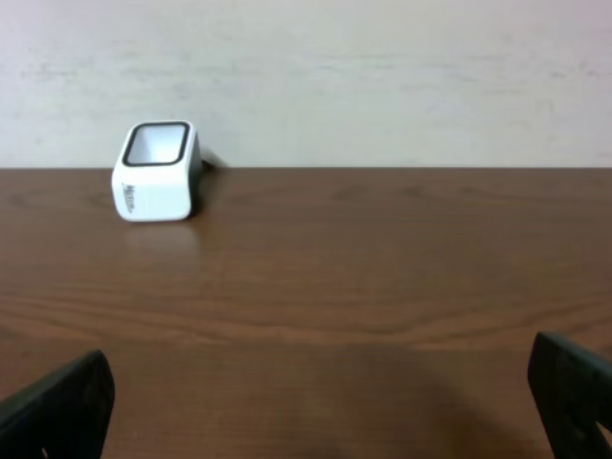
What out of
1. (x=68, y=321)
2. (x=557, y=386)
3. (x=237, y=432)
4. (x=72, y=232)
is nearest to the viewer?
(x=557, y=386)

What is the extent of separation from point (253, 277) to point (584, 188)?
0.45 m

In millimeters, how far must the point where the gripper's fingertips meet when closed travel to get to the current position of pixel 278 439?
187

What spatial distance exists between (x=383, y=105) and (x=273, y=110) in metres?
0.15

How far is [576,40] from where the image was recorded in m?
0.49

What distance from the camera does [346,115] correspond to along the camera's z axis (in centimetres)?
55.9

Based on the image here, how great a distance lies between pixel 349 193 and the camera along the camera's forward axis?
1.762 feet

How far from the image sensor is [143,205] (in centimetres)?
47.1

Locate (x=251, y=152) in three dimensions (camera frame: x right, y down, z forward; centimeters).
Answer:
(-7.8, -11.2, 59.9)

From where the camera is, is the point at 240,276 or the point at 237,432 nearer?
the point at 237,432

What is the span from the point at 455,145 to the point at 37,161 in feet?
2.05

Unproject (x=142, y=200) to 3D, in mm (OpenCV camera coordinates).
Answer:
(-184, -32, 466)

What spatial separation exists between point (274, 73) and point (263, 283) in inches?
11.62

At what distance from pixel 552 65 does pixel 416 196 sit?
0.765 feet

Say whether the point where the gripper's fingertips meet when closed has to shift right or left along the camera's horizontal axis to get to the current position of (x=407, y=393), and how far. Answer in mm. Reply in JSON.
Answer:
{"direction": "right", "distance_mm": 68}

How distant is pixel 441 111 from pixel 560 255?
24.0 cm

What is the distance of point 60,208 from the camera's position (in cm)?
52.6

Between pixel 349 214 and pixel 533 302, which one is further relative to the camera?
pixel 349 214

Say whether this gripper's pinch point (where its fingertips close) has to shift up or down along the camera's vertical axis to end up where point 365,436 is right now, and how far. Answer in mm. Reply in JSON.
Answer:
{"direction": "down", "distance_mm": 94}

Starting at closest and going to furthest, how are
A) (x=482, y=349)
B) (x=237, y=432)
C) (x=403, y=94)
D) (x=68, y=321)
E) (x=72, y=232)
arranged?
(x=237, y=432) → (x=482, y=349) → (x=68, y=321) → (x=72, y=232) → (x=403, y=94)

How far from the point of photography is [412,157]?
1.912 ft

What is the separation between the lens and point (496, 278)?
0.38 m

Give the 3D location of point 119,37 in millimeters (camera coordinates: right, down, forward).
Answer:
(-241, -248, 530)

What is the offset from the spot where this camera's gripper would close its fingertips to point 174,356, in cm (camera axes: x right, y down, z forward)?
(-10.1, 6.2, 21.9)

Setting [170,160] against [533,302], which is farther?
[170,160]

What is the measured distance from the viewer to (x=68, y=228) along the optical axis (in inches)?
18.97

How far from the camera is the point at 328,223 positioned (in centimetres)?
47.3
